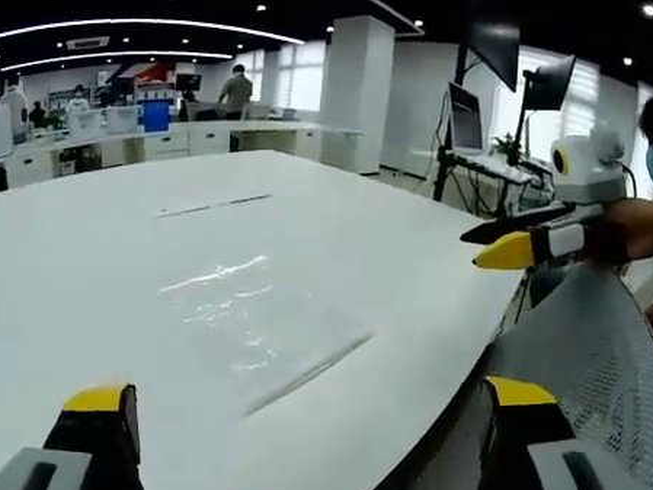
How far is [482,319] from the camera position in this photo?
1.257ft

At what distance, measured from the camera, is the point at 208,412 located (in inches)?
8.38

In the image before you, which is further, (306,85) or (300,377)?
(306,85)

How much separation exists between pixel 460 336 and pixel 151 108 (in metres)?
2.565

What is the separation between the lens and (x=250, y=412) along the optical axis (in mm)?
223

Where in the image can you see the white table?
(7, 272)

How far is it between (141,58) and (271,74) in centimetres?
284.5

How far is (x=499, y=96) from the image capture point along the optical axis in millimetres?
3581

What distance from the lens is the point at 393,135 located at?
495.5 centimetres

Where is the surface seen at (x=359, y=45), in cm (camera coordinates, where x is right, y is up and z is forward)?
(53.0, 286.9, 376.9)

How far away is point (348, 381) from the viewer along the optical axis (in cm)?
27.0

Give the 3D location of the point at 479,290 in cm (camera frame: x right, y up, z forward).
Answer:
(24.9, -7.2, 45.4)

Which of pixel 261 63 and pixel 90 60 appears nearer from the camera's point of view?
pixel 90 60

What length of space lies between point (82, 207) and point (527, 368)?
33.60 inches

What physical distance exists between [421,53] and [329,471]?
5.454 metres

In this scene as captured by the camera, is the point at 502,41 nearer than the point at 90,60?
Yes

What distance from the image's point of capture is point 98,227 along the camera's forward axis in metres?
0.473

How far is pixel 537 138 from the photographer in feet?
11.228
